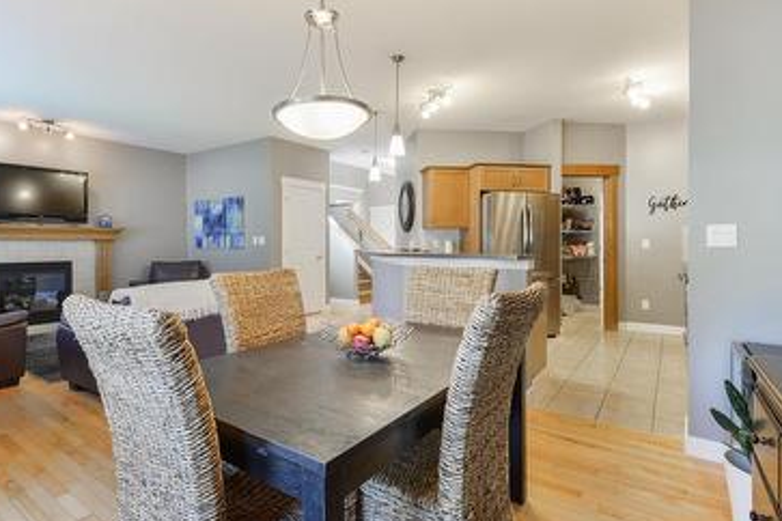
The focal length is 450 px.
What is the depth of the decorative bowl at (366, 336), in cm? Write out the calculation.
Endpoints: (320, 336), (411, 327)
Physical span ≈ 33.3 cm
Span in the image = √((411 - 320)² + (336 - 327)²) = 91 px
Distance = focal length × physical span / span in the image = 450 × 33.3 / 91 = 164.7 cm
